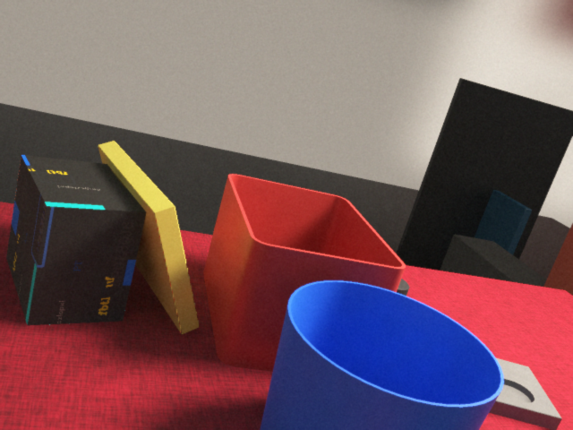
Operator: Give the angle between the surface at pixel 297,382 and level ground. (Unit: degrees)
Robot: 86°
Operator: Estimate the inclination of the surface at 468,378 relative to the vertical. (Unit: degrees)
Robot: 4°
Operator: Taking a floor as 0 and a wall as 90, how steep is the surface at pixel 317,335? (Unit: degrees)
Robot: 86°
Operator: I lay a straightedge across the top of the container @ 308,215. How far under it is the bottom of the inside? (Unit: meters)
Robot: 0.105 meters
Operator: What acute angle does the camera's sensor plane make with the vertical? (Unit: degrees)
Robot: 17°
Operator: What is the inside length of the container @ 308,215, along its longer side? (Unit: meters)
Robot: 0.174 meters
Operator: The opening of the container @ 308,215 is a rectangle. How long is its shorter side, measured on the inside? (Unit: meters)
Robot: 0.127 meters
